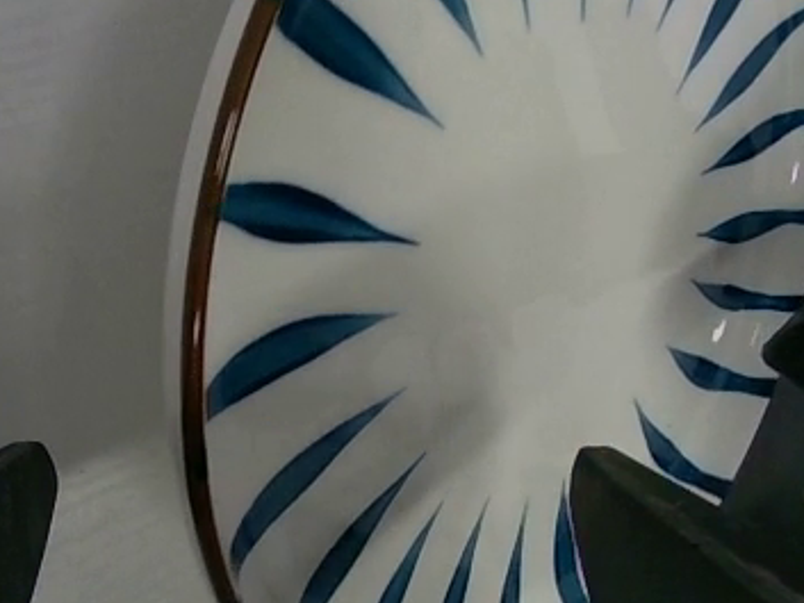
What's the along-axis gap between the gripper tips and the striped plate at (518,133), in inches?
Approx. 2.8 inches
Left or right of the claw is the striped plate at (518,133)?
Right
